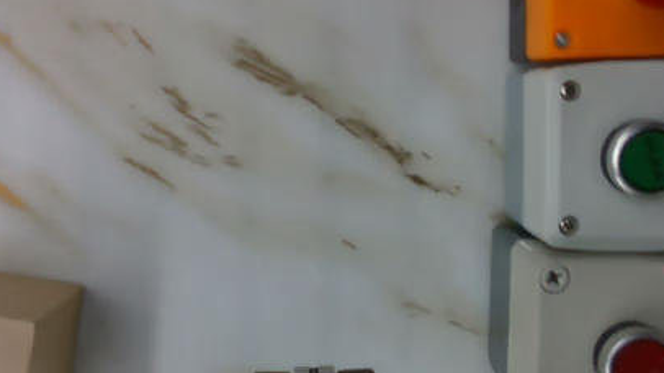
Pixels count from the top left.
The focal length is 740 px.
**I'd like the distance from the camera to pixel column 273, row 365. Reply in plain English.**
Somewhere near 0.376 meters.

**What's the camera's distance to pixel column 444, row 368? Reply in plain English.**
It's about 0.376 meters away.

**Pixel column 115, row 125 — depth? Reply in plain English.**
The camera is 0.360 meters from pixel column 115, row 125.

**From this vantage point, how far off is pixel column 139, row 102? Reply in plain English.**
Around 0.359 meters.

**How far is pixel column 67, row 156 from me, looking through this camera? Reply in plain English.**
It's roughly 0.362 meters from the lens.

**distance from camera to pixel column 143, row 152? Reply in plain English.**
About 0.362 meters.

**Less than 0.2 meters between the lens and pixel column 40, row 22? Return a boolean.**
false

